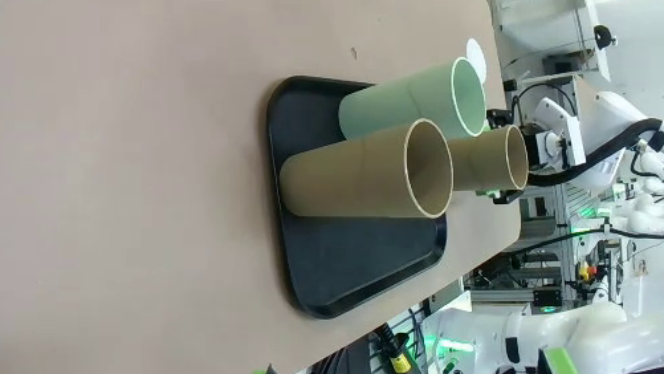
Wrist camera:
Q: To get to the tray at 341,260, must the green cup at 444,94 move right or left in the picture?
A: left
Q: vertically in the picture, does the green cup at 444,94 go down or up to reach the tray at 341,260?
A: down
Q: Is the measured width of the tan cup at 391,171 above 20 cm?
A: No.
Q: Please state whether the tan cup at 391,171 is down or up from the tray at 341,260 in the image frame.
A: up
